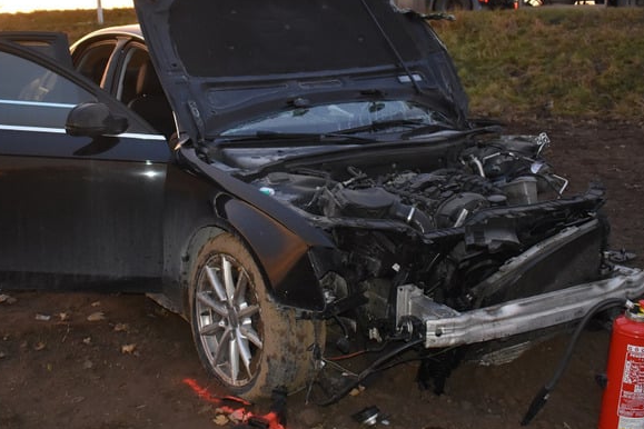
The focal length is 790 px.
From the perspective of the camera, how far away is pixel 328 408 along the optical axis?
12.3ft

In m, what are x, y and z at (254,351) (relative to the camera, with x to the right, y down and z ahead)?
(-0.32, 0.64, 3.71)

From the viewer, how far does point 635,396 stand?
11.3 feet

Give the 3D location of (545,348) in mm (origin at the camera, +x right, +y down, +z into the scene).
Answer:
(1173, 703, 4306)

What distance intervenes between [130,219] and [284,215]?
1.20 m

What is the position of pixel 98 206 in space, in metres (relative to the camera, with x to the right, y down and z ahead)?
(-1.18, -0.04, 4.10)

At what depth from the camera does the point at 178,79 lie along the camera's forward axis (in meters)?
4.14

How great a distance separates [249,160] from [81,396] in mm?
1424

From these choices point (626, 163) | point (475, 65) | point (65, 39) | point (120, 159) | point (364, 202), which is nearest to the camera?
point (364, 202)

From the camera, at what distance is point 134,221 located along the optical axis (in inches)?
161

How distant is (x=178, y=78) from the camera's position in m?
4.15

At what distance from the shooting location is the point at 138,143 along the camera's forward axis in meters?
4.05

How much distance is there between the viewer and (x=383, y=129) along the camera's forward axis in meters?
4.48

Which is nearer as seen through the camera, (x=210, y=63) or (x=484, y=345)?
(x=484, y=345)

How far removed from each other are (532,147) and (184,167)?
2.17 meters

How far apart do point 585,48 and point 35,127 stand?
12.4 metres

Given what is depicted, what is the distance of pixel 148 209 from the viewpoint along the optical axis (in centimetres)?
409

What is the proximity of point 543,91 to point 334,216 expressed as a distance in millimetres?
10939

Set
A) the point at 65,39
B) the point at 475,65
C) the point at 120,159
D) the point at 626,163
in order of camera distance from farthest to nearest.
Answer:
the point at 475,65
the point at 626,163
the point at 65,39
the point at 120,159

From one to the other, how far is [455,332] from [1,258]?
248 centimetres

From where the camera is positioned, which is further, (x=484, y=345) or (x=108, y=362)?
(x=108, y=362)

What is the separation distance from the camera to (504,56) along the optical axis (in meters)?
15.0
